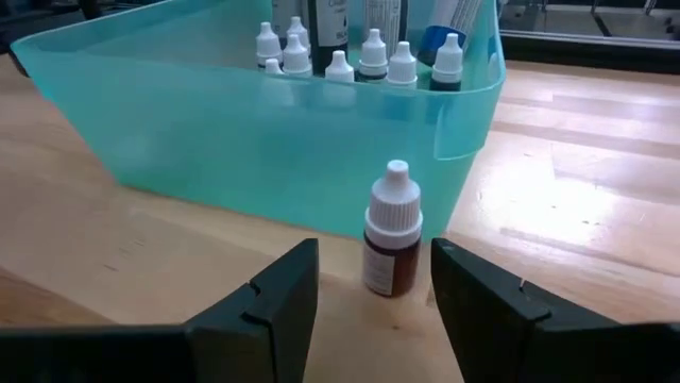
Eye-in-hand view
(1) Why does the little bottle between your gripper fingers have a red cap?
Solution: Its cap is actually white.
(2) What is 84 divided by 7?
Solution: 84 divided by 7 is 12.
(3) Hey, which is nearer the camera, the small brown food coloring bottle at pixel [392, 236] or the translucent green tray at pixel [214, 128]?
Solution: That's the small brown food coloring bottle.
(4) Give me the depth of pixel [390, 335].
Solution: I'd say 4.4 inches.
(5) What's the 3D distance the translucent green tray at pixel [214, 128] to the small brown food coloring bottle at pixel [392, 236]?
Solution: Approximately 3.2 inches.
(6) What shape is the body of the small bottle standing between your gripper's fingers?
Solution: The body of the bottle is roughly cylindrical.
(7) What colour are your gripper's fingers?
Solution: Black.
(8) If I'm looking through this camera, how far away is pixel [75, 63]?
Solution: Pixel [75, 63] sits about 5.2 inches away.
